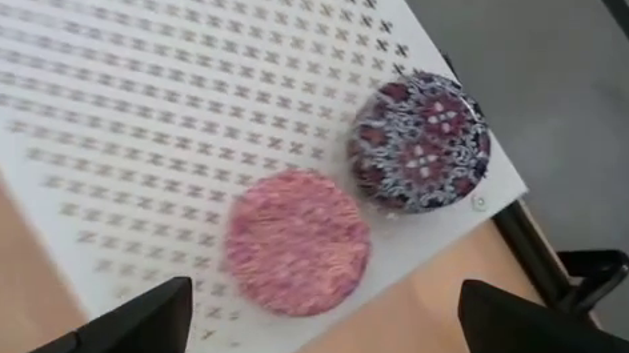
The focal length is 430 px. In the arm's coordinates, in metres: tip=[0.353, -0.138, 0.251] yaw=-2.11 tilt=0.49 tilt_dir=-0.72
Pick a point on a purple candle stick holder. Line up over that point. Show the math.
Purple candle stick holder: at (421, 141)
Going straight down, the gripper lands at: (301, 292)
Error right in the picture ≈ 0.053 m
Error up in the picture ≈ 0.064 m
Picture right, in the arm's axes = (cos(yaw), sin(yaw)) = (cos(-2.11), sin(-2.11)) = (-0.513, -0.858)
Picture up, in the arm's axes = (-sin(yaw), cos(yaw)) = (0.858, -0.513)
Move = error right · picture right + error up · picture up = 0.053 · (-0.513, -0.858) + 0.064 · (0.858, -0.513) = (0.028, -0.078) m
Target = tip + move = (0.353, -0.138) + (0.028, -0.078) = (0.381, -0.216) m
Length of the move = √(0.028² + (-0.078)²) = 0.083 m
Lined up before moving (within 0.02 m)? 0.083 ≥ 0.02, so no
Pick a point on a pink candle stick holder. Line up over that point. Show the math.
Pink candle stick holder: at (297, 243)
Going straight down, the gripper lands at: (301, 292)
Error right in the picture ≈ -0.002 m
Error up in the picture ≈ 0.020 m
Picture right, in the arm's axes = (cos(yaw), sin(yaw)) = (cos(-2.11), sin(-2.11)) = (-0.513, -0.858)
Picture up, in the arm's axes = (-sin(yaw), cos(yaw)) = (0.858, -0.513)
Move = error right · picture right + error up · picture up = -0.002 · (-0.513, -0.858) + 0.020 · (0.858, -0.513) = (0.018, -0.009) m
Target = tip + move = (0.353, -0.138) + (0.018, -0.009) = (0.371, -0.147) m
Length of the move = √(0.018² + (-0.009)²) = 0.02012 m
Lined up before moving (within 0.02 m)? 0.02012 ≥ 0.02, so no
